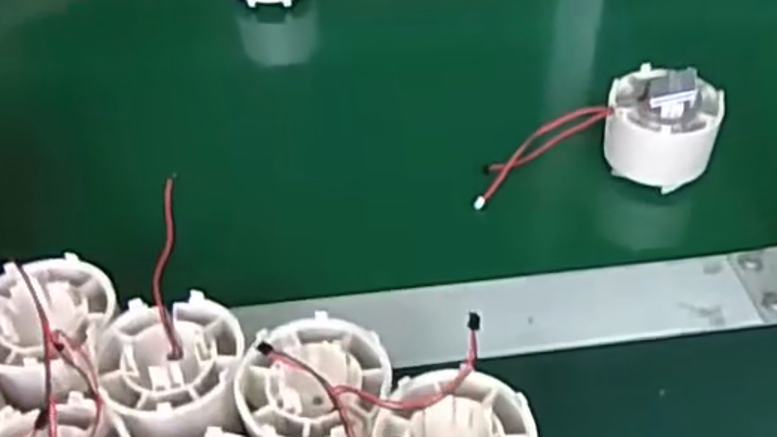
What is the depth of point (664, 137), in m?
0.39
